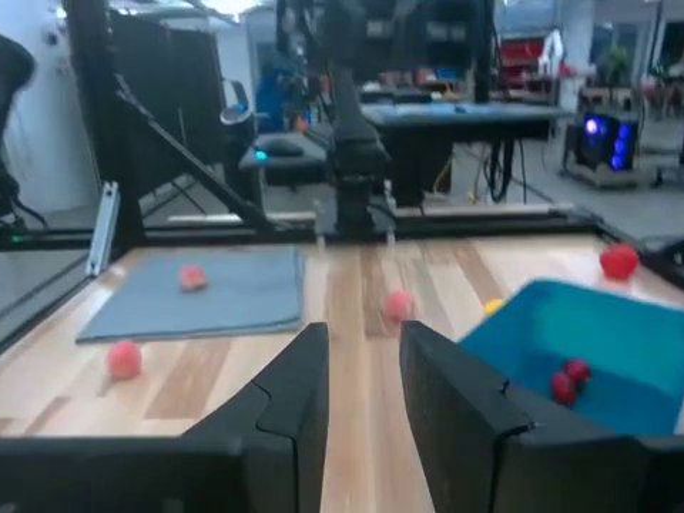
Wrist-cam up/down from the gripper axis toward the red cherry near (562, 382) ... Down
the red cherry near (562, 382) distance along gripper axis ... 8 inches
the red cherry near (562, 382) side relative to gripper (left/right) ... Right
